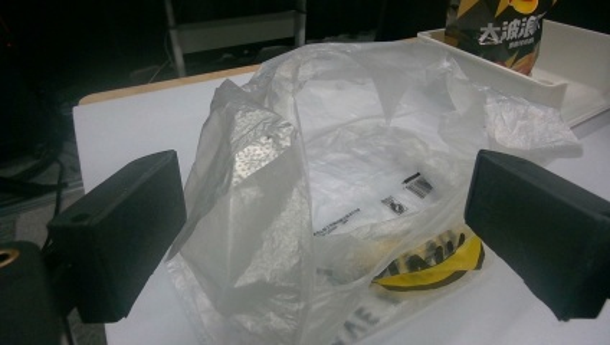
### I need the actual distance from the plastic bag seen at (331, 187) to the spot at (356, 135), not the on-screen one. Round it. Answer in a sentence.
They're about 0.07 meters apart.

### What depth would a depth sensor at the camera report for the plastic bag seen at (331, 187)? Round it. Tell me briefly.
0.30 meters from the camera.

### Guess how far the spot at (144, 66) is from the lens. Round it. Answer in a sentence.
The depth is 1.79 meters.

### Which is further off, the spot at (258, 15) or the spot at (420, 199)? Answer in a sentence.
It would be the spot at (258, 15).

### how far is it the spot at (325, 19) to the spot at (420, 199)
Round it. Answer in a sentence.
My estimate is 2.09 meters.

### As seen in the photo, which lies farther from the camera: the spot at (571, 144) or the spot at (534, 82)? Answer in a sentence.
The spot at (534, 82) is deeper.

